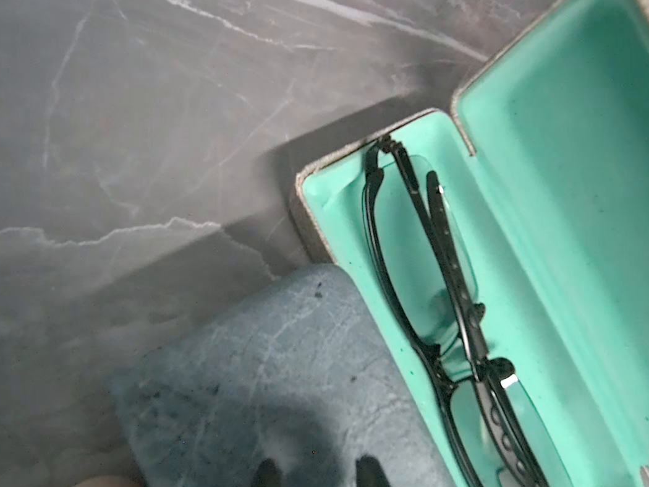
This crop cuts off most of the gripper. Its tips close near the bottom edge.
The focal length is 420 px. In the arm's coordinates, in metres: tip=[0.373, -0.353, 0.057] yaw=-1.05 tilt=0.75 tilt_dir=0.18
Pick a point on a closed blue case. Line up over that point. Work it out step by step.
Closed blue case: pixel (255, 372)
Spot straight below the gripper: (328, 470)
Offset right in the image ≈ -0.019 m
Offset up in the image ≈ 0.021 m
Image right, in the arm's axes = (cos(yaw), sin(yaw)) = (cos(-1.05), sin(-1.05)) = (0.498, -0.867)
Image up, in the arm's axes = (-sin(yaw), cos(yaw)) = (0.867, 0.498)
Move = offset right * image right + offset up * image up = -0.019 * (0.498, -0.867) + 0.021 * (0.867, 0.498) = (0.009, 0.027) m
New position = tip + move = (0.373, -0.353) + (0.009, 0.027) = (0.382, -0.326) m
Distance to move = sqrt(0.009^2 + 0.027^2) = 0.028 m
Lined up already (within 0.02 m)? 0.028 >= 0.02, so no
